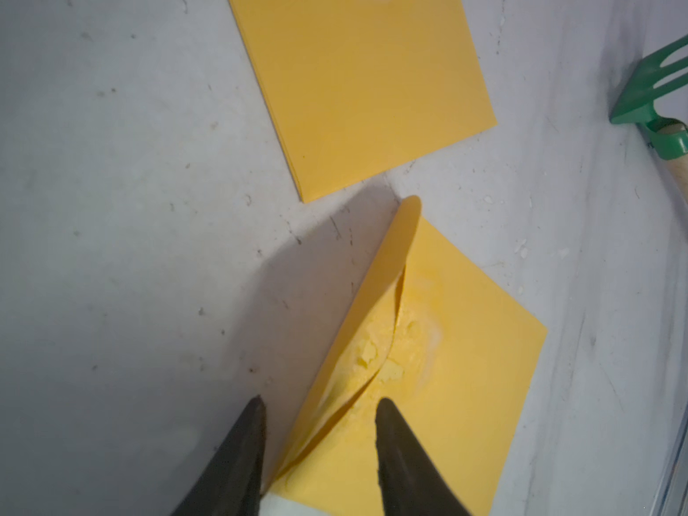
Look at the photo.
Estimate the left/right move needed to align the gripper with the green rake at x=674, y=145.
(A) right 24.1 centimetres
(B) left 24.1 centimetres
A
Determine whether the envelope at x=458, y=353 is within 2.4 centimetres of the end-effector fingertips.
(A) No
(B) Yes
A
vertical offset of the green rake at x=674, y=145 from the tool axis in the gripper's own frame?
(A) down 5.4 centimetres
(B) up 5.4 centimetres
B
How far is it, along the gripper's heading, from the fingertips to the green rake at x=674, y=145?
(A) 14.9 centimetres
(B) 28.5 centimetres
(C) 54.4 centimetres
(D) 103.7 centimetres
A
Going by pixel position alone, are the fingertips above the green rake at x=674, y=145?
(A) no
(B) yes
A
